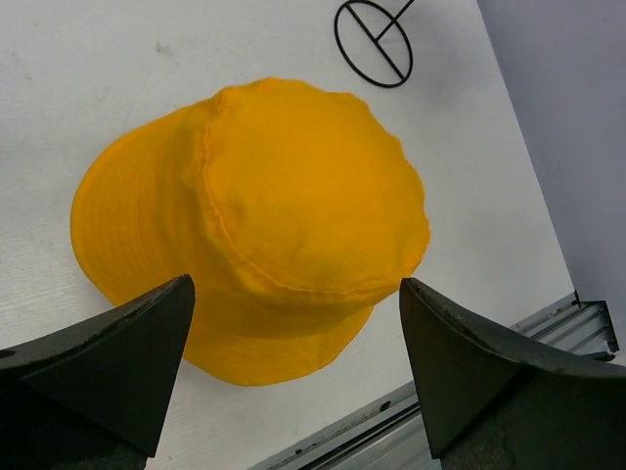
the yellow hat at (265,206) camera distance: 18.2 cm
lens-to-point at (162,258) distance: 22.9 cm
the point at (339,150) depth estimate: 20.2 cm
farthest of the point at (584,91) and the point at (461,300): the point at (584,91)
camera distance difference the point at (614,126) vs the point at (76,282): 32.4 cm
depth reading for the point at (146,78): 39.6 cm
